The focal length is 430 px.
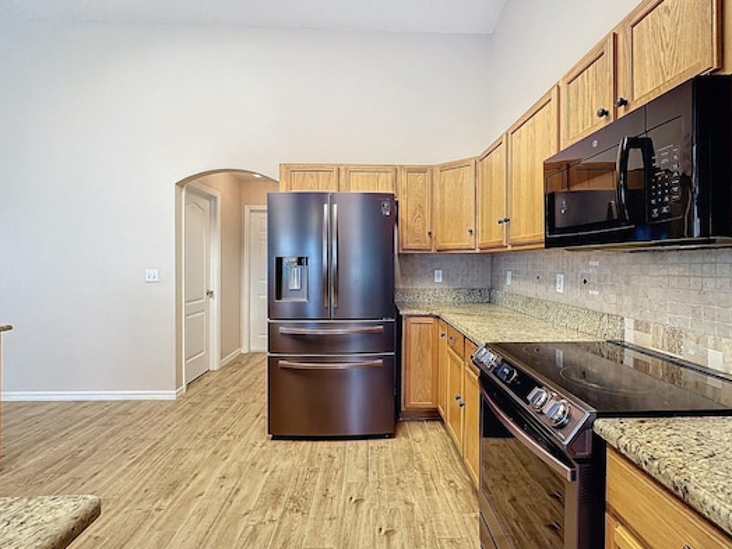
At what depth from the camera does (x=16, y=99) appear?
160 inches

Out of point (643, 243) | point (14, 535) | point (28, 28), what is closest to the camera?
point (14, 535)

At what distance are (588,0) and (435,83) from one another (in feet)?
6.22

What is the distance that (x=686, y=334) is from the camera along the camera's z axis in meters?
1.56

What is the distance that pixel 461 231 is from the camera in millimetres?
3456

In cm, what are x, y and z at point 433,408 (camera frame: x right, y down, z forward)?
(55, 107, 343)

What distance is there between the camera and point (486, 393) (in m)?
1.78

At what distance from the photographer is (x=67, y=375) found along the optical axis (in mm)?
4146

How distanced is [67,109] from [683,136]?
4829 millimetres

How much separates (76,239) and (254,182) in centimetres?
247

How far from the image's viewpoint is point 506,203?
260cm

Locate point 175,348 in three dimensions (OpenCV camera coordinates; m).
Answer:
(-1.80, 0.70, 4.15)

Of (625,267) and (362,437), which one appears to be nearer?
(625,267)

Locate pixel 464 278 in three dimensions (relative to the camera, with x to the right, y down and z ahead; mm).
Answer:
(940, 37, 4009)

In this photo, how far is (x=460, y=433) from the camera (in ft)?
8.51

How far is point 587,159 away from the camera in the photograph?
1.53 m

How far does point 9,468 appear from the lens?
281cm

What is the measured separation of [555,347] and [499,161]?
1394 millimetres

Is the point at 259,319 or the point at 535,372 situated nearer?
the point at 535,372

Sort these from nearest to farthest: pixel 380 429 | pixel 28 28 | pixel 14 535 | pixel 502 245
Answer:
pixel 14 535 → pixel 502 245 → pixel 380 429 → pixel 28 28

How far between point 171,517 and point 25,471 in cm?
122

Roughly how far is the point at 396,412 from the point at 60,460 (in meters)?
2.31

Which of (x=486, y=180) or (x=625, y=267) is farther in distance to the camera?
(x=486, y=180)
